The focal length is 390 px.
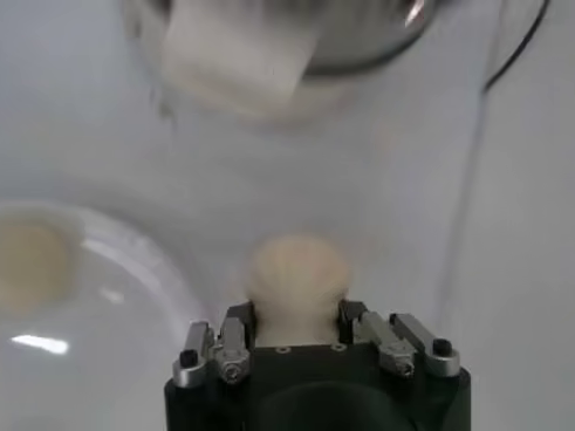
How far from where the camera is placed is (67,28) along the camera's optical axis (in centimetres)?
40.9

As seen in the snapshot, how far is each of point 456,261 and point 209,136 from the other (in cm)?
31.0

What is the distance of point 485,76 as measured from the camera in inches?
19.02

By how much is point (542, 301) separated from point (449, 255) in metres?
0.10

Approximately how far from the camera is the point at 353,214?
0.48 metres

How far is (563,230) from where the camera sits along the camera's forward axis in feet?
1.23

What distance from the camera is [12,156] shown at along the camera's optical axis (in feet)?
1.25

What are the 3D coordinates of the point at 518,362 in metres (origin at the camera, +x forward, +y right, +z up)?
(0.353, 0.209, -0.133)

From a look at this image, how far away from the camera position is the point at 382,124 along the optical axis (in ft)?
1.57

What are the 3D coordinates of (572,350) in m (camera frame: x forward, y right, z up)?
(0.347, 0.253, -0.120)

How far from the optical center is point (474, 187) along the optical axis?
0.44 m

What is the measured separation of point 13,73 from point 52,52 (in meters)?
0.04

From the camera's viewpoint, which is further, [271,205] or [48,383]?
[271,205]

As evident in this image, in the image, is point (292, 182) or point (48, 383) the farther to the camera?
point (292, 182)

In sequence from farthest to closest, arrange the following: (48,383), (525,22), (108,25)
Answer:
(525,22) > (108,25) > (48,383)

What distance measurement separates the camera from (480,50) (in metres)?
0.48

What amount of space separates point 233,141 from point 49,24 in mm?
227

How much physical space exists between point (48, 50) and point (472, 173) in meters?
0.48

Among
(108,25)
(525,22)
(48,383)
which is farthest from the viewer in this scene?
(525,22)

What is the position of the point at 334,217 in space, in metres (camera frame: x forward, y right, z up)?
(0.483, 0.058, -0.002)

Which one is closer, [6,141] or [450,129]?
[6,141]

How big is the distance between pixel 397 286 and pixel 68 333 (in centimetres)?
35.8

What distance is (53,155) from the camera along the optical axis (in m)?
0.39
